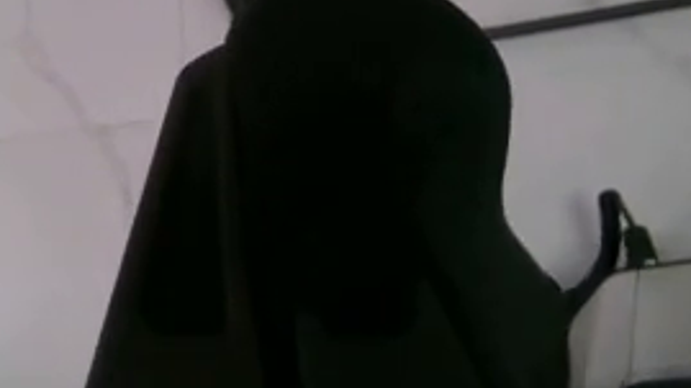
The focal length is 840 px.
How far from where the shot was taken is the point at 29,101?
1.222 meters

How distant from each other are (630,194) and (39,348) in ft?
2.601

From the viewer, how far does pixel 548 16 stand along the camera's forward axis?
120.1 centimetres

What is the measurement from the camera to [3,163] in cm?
119.2

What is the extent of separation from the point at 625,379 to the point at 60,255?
72.5 centimetres

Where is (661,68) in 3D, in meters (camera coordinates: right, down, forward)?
(0.404, -0.169, 1.171)

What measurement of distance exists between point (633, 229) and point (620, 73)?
0.219 m

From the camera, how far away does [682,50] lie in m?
1.176

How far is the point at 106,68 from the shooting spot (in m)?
1.227

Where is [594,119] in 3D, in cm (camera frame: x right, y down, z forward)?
(31.6, -10.1, 115.8)

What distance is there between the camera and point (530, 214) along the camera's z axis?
3.694 ft

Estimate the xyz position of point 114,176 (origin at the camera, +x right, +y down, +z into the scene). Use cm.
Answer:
(-33.4, -2.4, 117.5)

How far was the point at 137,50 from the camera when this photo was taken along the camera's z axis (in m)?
1.233

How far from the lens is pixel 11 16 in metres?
1.270

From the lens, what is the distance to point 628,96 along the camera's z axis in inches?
45.86
